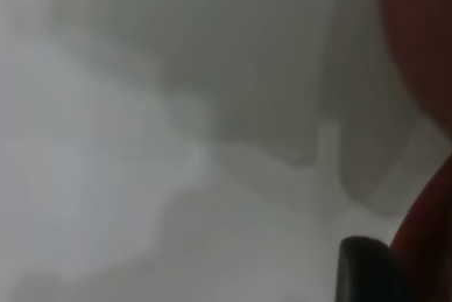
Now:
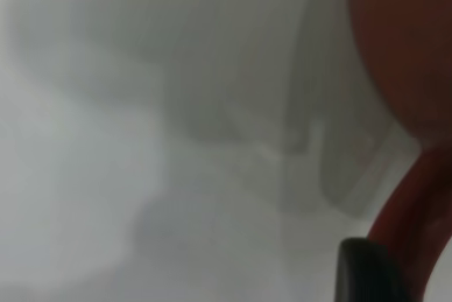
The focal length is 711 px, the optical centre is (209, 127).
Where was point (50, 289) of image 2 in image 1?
out of view
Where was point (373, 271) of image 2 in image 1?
on the gripper
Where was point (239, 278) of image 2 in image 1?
out of view
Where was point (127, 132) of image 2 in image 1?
out of view
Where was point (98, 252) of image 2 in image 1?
out of view
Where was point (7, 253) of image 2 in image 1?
out of view
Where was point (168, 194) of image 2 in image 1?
out of view
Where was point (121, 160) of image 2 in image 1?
out of view
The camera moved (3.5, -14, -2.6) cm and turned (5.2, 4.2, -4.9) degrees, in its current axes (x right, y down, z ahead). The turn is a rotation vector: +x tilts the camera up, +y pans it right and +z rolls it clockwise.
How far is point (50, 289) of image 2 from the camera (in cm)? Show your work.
Same point in image 1: out of view, so can't triangulate
Estimated depth ≈ 18.5 cm
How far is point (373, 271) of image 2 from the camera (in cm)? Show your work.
Same point in image 1: it moves with the camera, so can't triangulate
Estimated depth ≈ 11.0 cm
